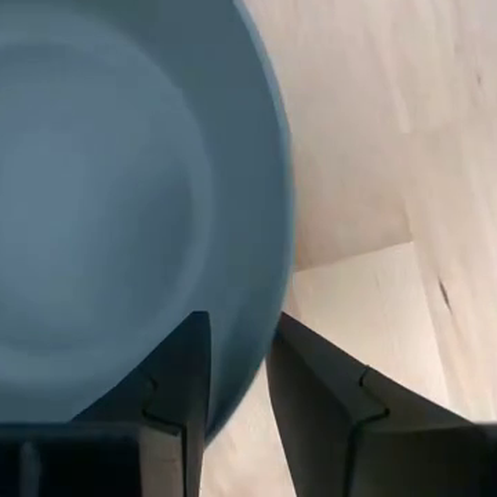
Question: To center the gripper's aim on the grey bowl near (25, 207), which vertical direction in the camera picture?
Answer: Up.

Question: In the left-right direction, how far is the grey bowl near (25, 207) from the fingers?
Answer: Left: 7 centimetres.

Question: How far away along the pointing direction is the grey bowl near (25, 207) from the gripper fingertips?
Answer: 5 centimetres.

